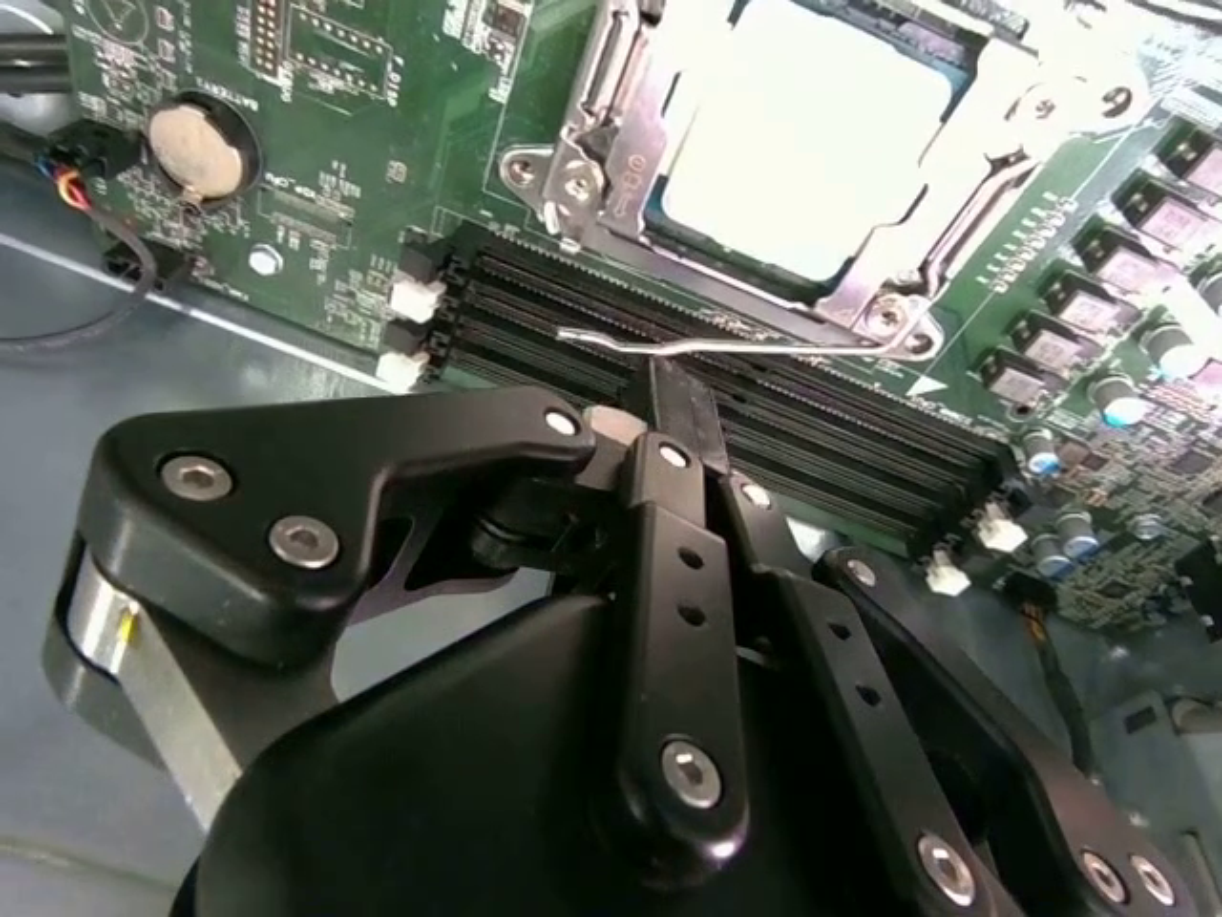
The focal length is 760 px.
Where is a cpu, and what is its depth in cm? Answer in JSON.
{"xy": [812, 136], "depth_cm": 13.9}
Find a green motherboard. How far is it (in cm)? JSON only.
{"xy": [342, 115], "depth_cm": 15.8}
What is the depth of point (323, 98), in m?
0.156
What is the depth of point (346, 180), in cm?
16.8
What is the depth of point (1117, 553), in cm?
20.6
